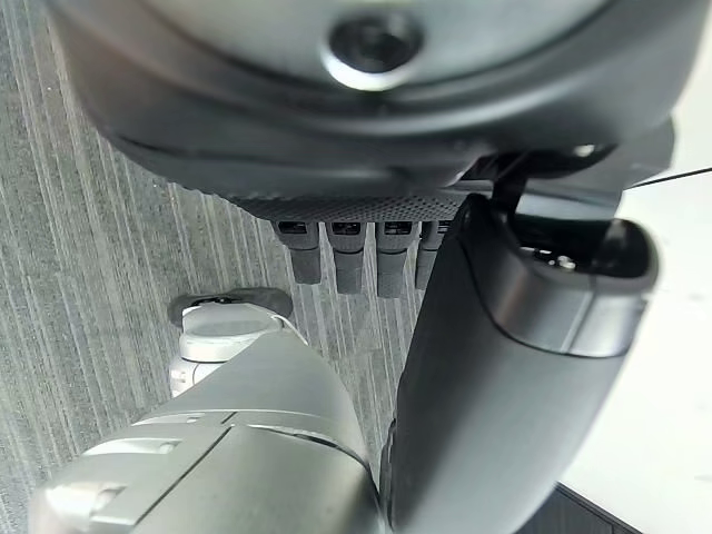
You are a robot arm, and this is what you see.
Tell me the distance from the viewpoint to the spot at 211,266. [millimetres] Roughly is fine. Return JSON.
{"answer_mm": 561}

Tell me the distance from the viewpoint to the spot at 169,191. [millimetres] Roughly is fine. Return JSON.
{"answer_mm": 525}

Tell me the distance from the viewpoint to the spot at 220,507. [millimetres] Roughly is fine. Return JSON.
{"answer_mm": 79}

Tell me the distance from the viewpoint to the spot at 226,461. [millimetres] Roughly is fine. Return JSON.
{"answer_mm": 93}

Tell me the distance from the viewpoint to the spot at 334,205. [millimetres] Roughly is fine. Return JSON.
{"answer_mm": 97}

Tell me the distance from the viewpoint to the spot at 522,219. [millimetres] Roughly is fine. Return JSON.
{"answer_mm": 59}

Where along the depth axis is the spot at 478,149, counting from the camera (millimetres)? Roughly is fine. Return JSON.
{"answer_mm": 56}

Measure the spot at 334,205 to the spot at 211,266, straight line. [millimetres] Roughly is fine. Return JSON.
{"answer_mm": 530}

